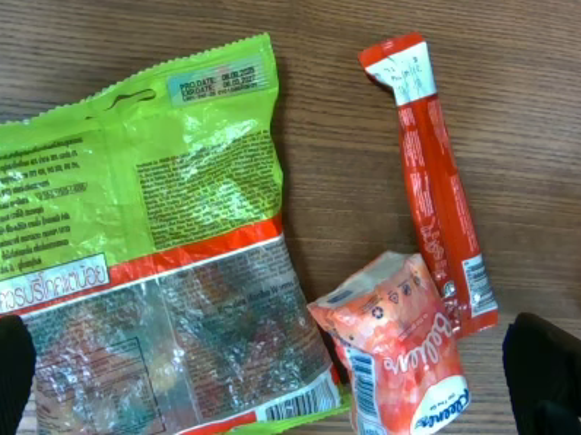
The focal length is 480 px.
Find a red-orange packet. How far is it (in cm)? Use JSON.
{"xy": [394, 60], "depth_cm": 22.1}
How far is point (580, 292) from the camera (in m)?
0.255
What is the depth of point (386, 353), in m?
0.185
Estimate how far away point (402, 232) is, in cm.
23.7
